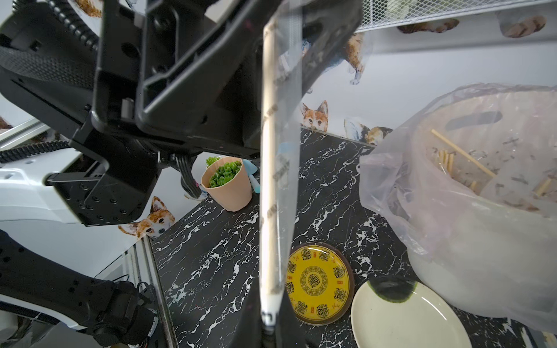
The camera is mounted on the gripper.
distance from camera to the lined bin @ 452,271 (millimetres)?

231 millimetres.

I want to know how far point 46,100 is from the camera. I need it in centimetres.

12.4 centimetres.

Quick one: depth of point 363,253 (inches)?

16.1 inches.

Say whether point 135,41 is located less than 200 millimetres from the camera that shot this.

Yes.

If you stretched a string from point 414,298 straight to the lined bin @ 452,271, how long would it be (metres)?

0.133 metres.

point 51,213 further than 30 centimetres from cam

No.

